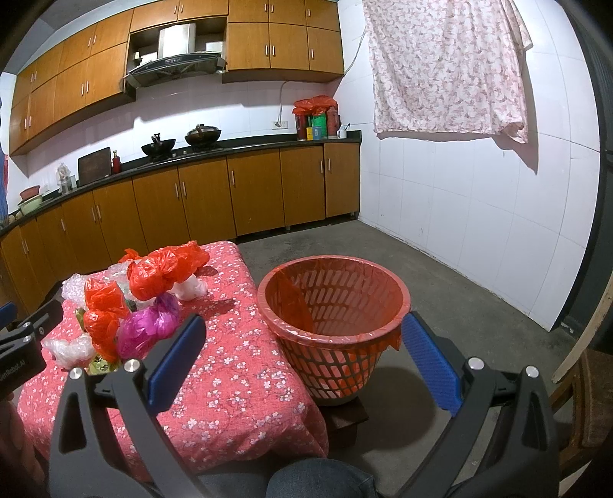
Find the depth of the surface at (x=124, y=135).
approx. 1.54 m
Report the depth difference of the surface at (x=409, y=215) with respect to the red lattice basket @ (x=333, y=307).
approx. 1.02 m
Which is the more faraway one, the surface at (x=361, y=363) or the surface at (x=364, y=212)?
the surface at (x=364, y=212)
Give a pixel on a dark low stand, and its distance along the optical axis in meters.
(x=345, y=418), 0.43 m
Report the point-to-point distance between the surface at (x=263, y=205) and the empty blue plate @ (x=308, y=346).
No empty blue plate in view, so I can't say.
